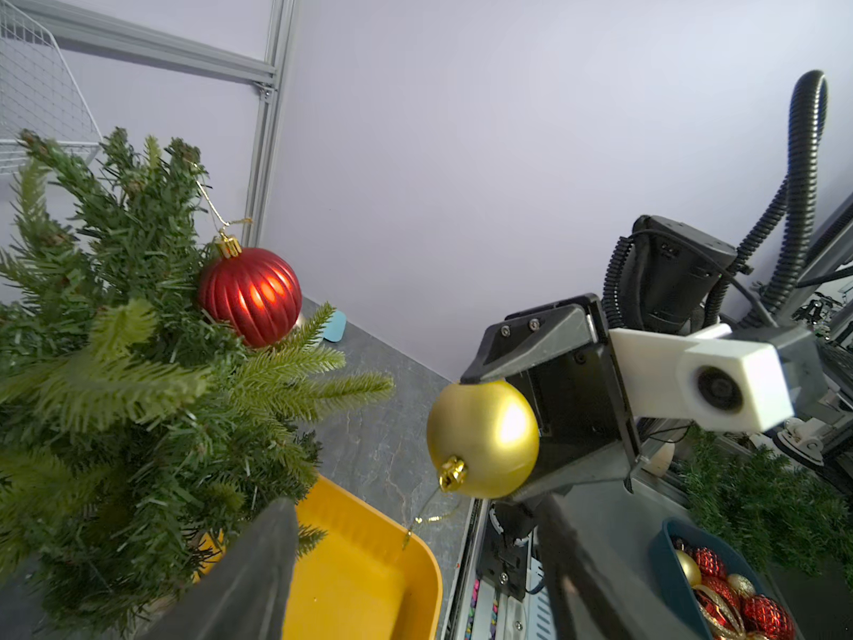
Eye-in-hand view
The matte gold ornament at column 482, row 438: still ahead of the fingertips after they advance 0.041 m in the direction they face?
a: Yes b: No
a: Yes
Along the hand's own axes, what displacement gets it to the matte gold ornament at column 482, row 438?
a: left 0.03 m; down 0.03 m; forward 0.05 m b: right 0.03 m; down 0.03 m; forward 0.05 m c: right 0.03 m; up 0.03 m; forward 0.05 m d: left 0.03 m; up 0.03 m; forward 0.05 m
b: right 0.03 m; down 0.03 m; forward 0.05 m
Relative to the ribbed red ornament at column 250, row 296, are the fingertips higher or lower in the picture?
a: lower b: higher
a: lower
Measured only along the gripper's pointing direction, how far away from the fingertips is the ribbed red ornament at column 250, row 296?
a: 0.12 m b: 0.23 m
a: 0.12 m
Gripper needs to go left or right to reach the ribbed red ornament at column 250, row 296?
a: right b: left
b: left
